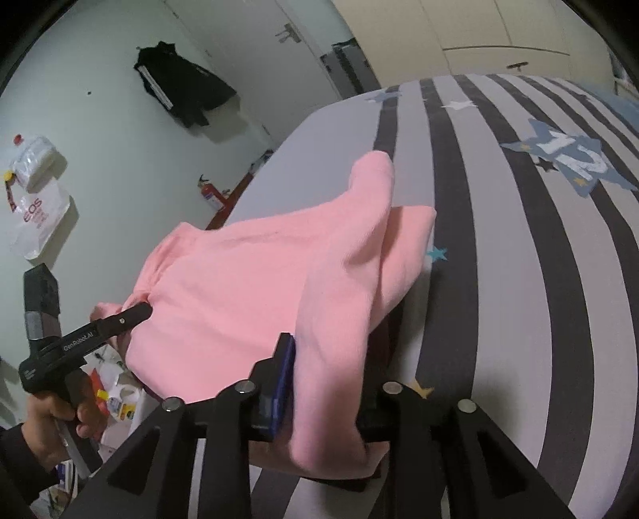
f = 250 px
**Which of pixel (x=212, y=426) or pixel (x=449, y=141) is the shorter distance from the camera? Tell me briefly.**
Pixel (x=212, y=426), it seems.

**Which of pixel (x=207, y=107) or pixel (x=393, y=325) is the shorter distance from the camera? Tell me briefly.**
Pixel (x=393, y=325), it seems.

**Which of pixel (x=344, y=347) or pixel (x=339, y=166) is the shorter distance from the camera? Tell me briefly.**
Pixel (x=344, y=347), it seems.

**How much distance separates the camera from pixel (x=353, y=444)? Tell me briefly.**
2.8 inches from the camera.

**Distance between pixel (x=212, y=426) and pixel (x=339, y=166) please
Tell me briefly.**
Close to 14.5 inches.

